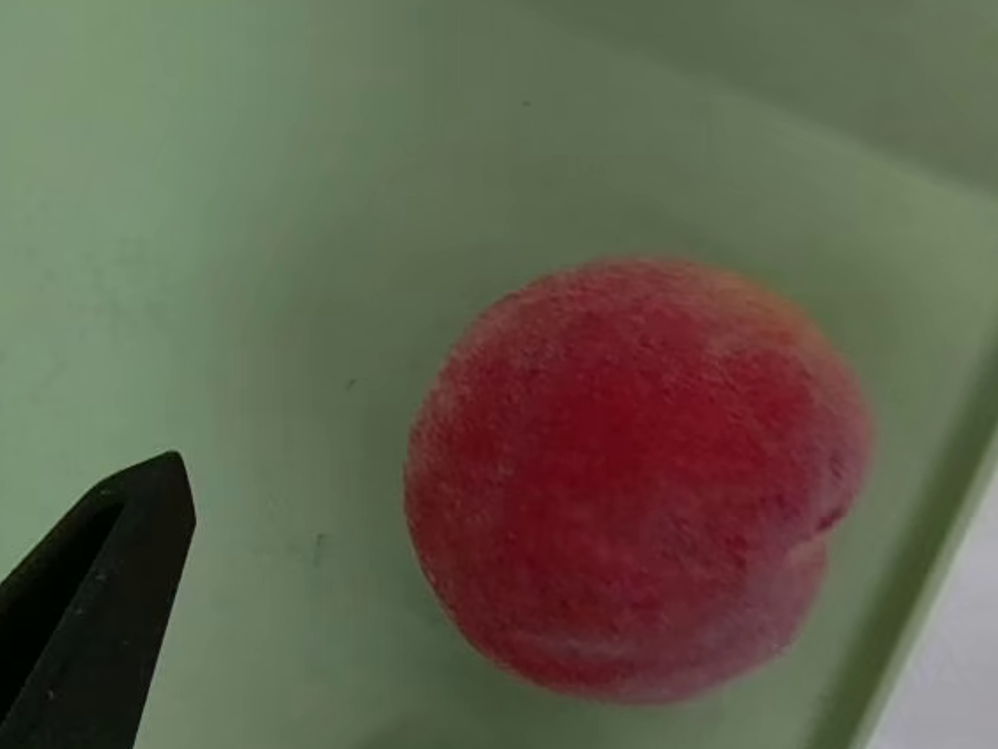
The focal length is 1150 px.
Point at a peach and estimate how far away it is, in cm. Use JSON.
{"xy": [641, 436], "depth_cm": 14.7}
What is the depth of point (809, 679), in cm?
21.8
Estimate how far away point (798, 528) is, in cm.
15.4
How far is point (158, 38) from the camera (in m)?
0.229
